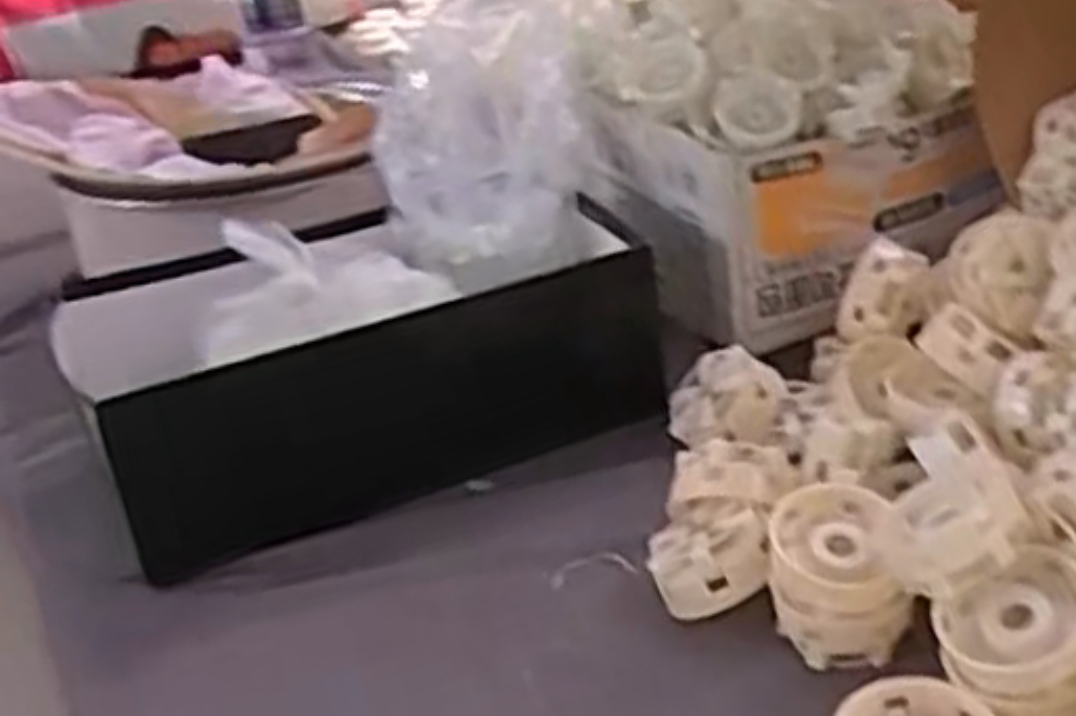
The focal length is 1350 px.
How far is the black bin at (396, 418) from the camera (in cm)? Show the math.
Edges: (96, 442), (650, 251)
Actual size ≈ 37.7 cm
Apparent size = √((650 - 96)² + (442 - 251)²) = 586 px
Distance from the camera = focal length × actual size / apparent size = 1350 × 37.7 / 586 = 86.9 cm
